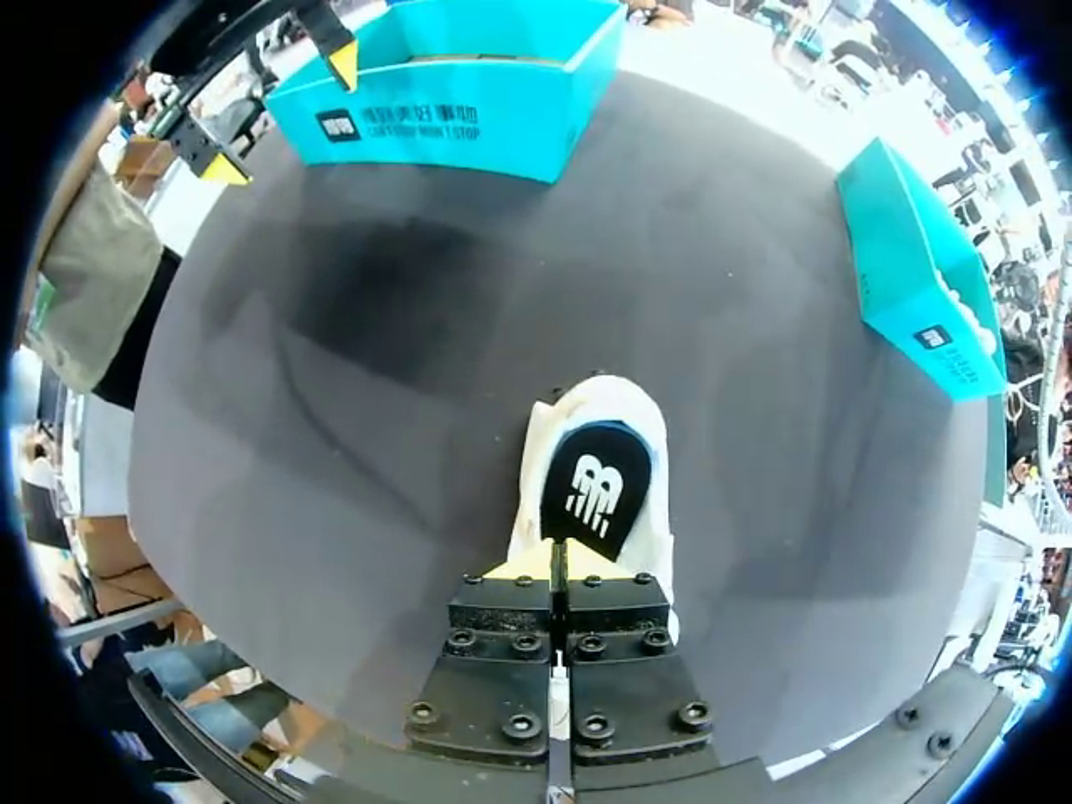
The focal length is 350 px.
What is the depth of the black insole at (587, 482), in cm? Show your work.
True size: about 5.8 cm
Endpoints: (550, 470), (644, 501)
Size in the image = sqrt((644 - 550)^2 + (501 - 470)^2) = 99 px
Distance from the camera = focal length * true size / size in the image = 350 * 5.8 / 99 = 20.5 cm
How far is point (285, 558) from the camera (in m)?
0.25
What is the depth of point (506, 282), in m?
0.29
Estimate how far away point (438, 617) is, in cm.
25.2
